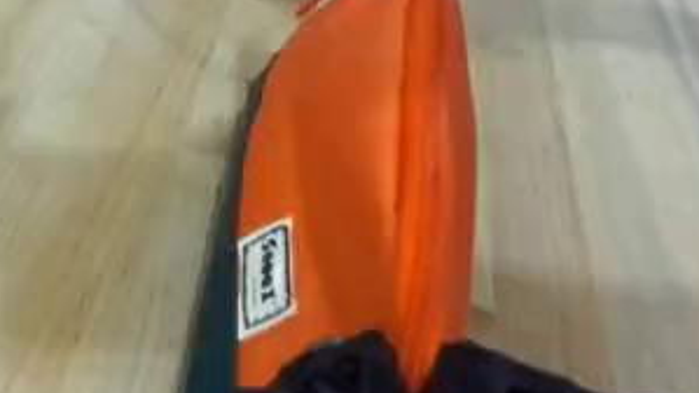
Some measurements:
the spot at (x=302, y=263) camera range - 235 millimetres
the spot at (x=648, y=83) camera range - 531 millimetres
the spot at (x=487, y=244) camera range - 371 millimetres
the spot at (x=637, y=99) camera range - 511 millimetres
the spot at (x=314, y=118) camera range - 269 millimetres
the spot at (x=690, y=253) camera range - 415 millimetres
